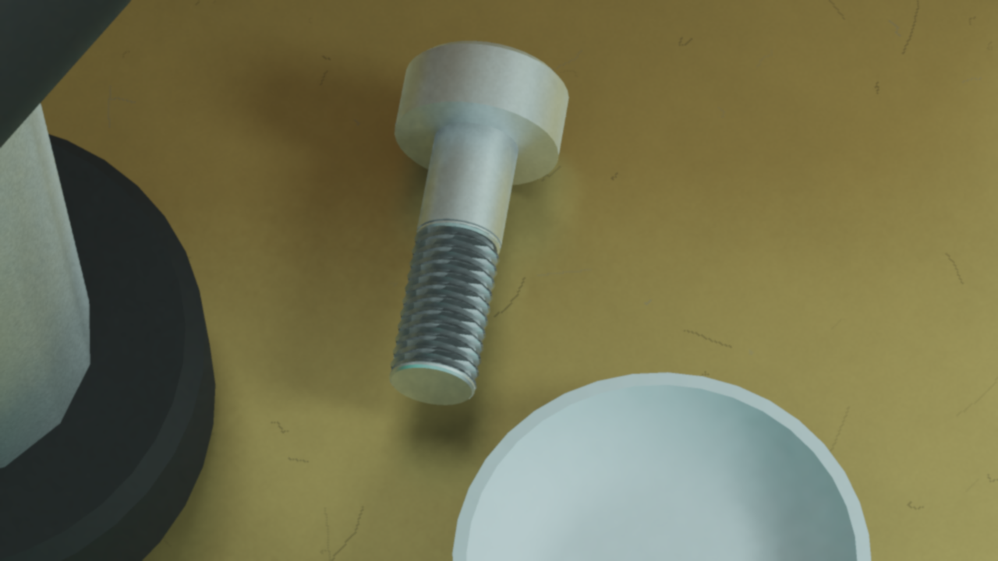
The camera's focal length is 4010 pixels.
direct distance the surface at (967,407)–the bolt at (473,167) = 12 centimetres
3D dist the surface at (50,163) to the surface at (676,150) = 18 centimetres
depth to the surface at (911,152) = 93 centimetres
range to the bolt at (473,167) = 90 centimetres
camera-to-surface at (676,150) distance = 94 centimetres
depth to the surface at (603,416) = 89 centimetres
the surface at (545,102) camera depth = 91 centimetres
